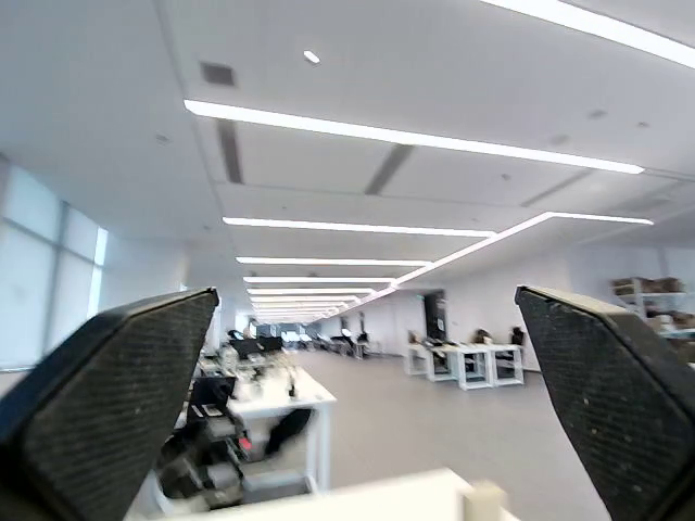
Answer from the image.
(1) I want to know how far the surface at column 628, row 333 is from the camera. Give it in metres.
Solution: 0.060 metres.
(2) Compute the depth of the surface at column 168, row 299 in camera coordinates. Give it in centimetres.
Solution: 7.8 centimetres.
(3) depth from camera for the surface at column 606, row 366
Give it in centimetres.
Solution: 6.3 centimetres.
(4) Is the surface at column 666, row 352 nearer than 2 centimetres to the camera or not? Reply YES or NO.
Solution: NO.
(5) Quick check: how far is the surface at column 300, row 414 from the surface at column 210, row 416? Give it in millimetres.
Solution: 96 millimetres.
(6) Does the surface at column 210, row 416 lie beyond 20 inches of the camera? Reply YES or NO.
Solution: NO.
